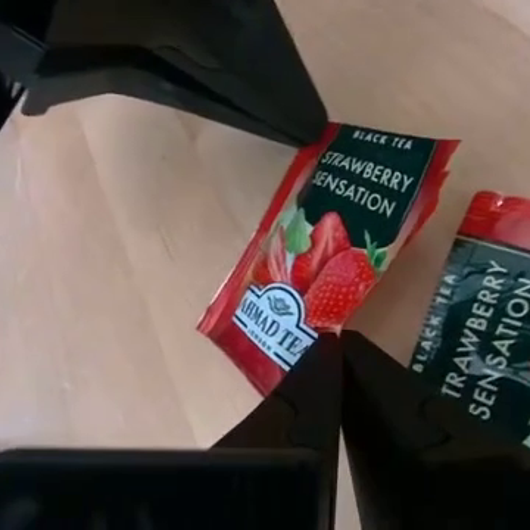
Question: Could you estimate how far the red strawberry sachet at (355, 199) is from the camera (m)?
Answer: 0.127 m

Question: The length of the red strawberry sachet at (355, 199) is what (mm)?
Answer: 78 mm

